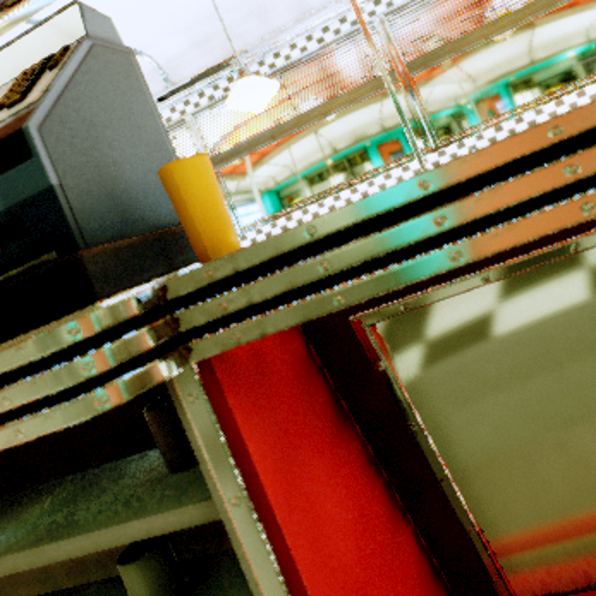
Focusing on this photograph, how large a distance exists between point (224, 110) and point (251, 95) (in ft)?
4.71

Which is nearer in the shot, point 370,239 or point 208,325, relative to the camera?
point 370,239

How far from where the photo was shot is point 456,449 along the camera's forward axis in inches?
40.9

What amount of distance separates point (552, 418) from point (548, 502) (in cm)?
19

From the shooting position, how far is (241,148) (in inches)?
197

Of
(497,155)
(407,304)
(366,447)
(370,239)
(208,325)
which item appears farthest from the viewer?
(366,447)

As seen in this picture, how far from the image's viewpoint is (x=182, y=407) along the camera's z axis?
714 mm

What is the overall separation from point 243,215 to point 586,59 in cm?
325

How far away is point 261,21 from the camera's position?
14.8ft

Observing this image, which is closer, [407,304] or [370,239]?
[370,239]

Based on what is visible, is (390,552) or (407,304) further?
(390,552)

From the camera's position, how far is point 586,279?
825mm

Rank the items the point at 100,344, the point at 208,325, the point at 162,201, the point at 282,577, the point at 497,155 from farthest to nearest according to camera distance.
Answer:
the point at 162,201, the point at 282,577, the point at 208,325, the point at 100,344, the point at 497,155

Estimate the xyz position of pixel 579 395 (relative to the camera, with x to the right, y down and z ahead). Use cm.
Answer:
(47, 16, 93)

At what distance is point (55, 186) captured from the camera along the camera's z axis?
0.75m

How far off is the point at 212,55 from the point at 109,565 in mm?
4512

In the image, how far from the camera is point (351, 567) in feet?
2.77

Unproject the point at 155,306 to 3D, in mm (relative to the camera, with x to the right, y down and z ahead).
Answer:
(-168, 5, 672)

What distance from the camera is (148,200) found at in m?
0.94

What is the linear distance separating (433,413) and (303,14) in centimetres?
434

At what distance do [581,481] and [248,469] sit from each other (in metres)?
0.66

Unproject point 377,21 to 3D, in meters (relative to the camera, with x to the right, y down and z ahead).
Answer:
(0.68, -2.37, 4.35)

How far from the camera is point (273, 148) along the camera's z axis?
4.97 metres
